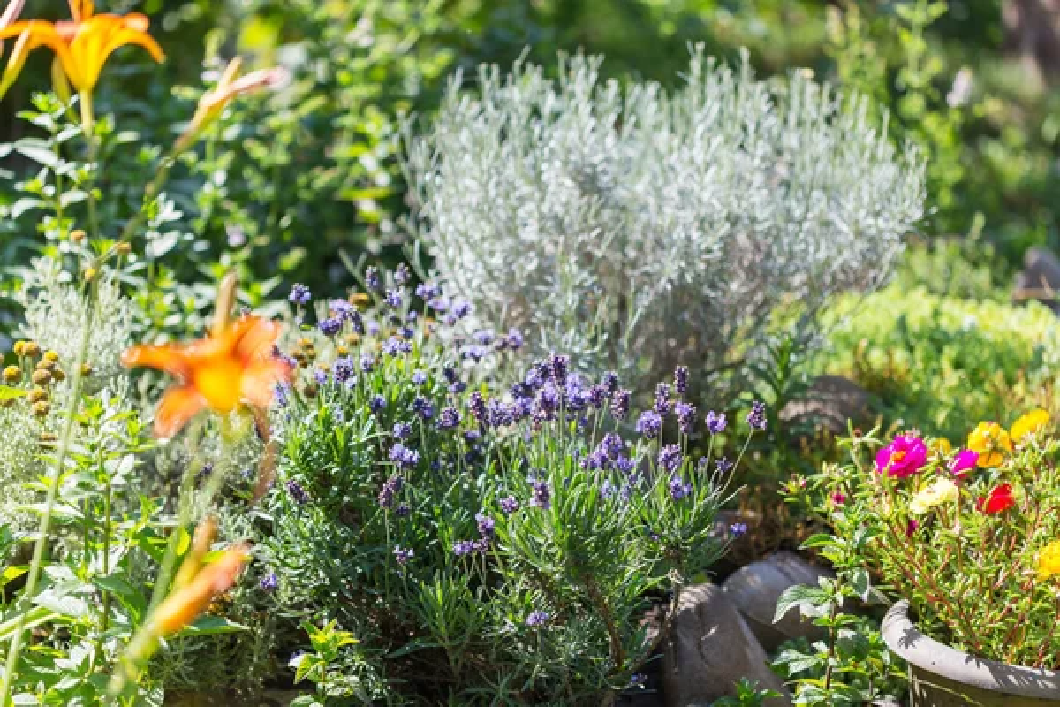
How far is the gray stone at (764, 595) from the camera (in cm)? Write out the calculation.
Edges: (763, 557), (817, 636)
Real span ≈ 26.1 cm
Apparent span = √((817 − 763)² + (636 − 557)²) = 96 px
Focal length ≈ 1250 px
Depth = focal length × real span / apparent span = 1250 × 26.1 / 96 = 339.8 cm
